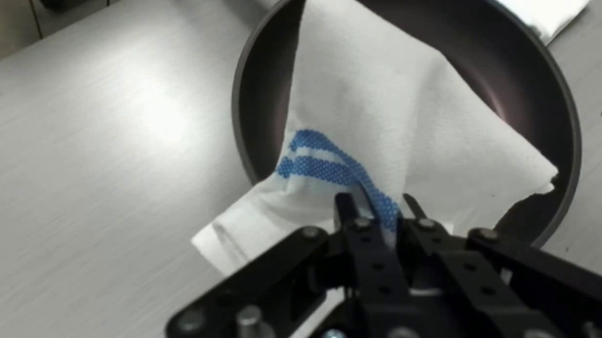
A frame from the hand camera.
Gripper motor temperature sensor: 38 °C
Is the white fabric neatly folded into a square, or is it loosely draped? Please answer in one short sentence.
The fabric is loosely draped.
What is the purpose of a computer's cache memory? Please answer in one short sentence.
Cache memory stores frequently used data so that the processor can access it quickly.
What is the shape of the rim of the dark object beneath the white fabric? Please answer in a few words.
Round and curved
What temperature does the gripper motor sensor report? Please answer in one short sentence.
The gripper motor sensor reports 38 °C.
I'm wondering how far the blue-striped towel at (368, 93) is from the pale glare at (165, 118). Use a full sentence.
The blue-striped towel at (368, 93) lies at a distance from the pale glare at (165, 118) of about 25.8 centimetres.
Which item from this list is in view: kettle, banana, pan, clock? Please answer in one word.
Pan
